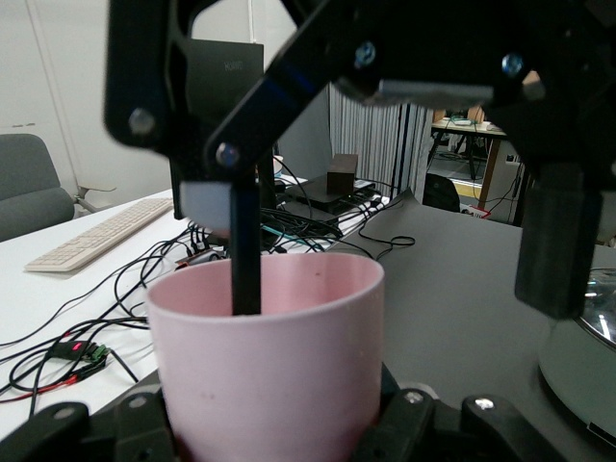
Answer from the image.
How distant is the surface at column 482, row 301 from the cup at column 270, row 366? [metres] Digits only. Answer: 0.742
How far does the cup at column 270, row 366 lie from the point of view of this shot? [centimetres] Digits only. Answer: 8.3
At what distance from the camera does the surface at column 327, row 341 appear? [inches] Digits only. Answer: 3.4
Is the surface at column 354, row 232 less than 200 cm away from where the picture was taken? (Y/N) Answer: Y
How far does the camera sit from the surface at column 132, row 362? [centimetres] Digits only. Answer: 58.5
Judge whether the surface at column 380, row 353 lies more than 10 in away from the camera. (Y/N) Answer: N
